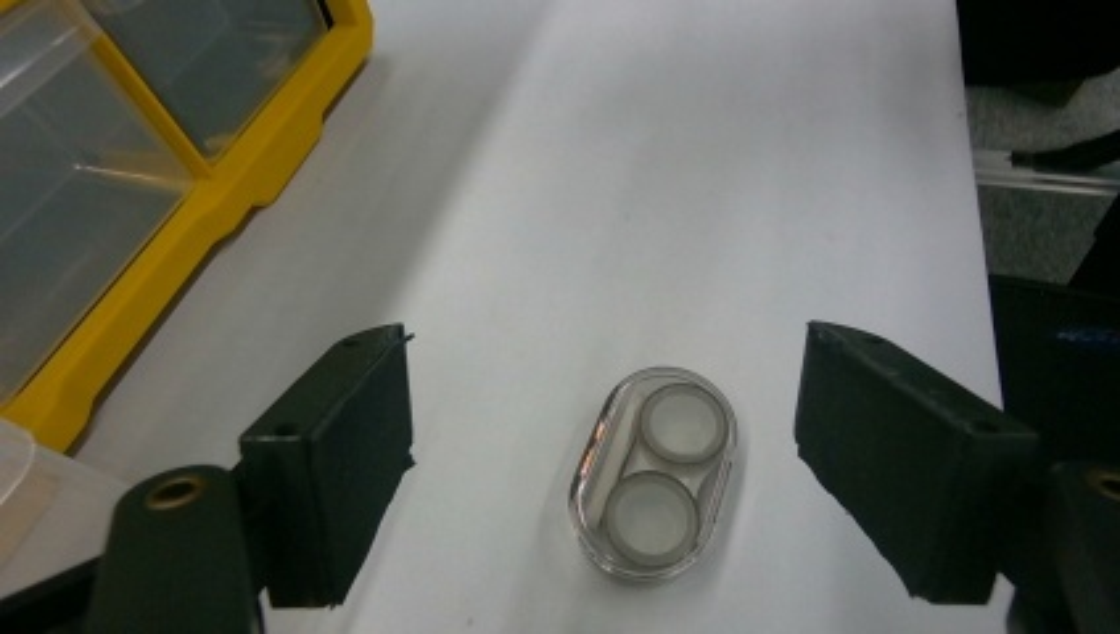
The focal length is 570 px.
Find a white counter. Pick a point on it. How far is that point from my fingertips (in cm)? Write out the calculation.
Where the fingertips would meet: at (612, 350), depth ≈ 11.2 cm
White counter: at (740, 170), depth ≈ 24.9 cm
Ahead = object depth - fingertip depth = 24.9 - 11.2 = 13.7 cm
Right of the fingertips ≈ 6.9 cm
Down from the fingertips ≈ -7.0 cm
Straight-line distance = √(ahead² + right² + down²) = √(13.7² + 6.9² + (-7.0)²) = 16.9 cm
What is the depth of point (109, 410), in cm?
21.1
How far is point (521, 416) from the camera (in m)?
0.19
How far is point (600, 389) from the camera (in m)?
0.20
